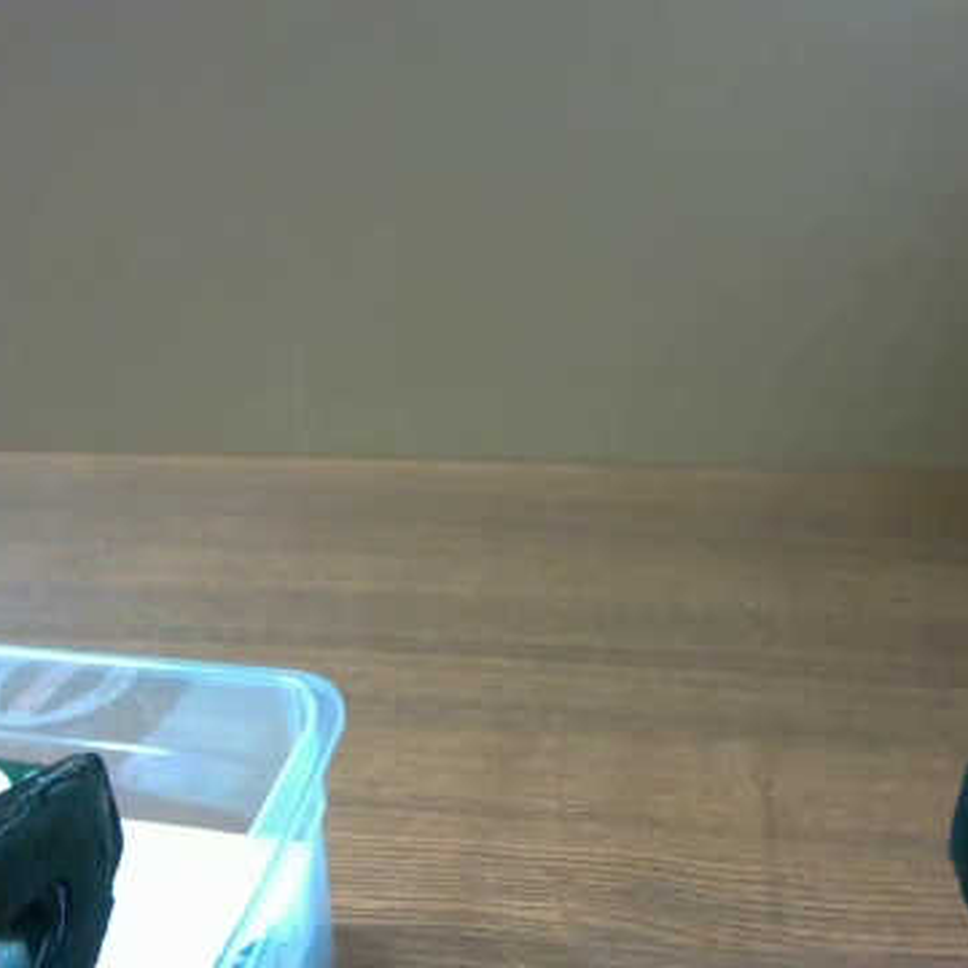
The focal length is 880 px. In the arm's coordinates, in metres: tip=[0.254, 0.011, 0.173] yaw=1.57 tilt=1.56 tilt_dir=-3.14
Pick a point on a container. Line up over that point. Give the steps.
Container: pixel (211, 738)
Spot straight below the gripper: below the image
Error right in the image ≈ -0.108 m
Error up in the image ≈ 0.135 m
Image right, in the arm's axes = (cos(yaw), sin(yaw)) = (cos(1.57), sin(1.57)) = (0.001, 1.000)
Image up, in the arm's axes = (-sin(yaw), cos(yaw)) = (-1.000, 0.001)
Move = error right * image right + error up * image up = -0.108 * (0.001, 1.000) + 0.135 * (-1.000, 0.001) = (-0.135, -0.108) m
Target = tip + move = (0.254, 0.011) + (-0.135, -0.108) = (0.119, -0.097) m
Length of the move = sqrt((-0.135)^2 + (-0.108)^2) = 0.173 m
Lined up already (within 0.02 m)? 0.173 >= 0.02, so no
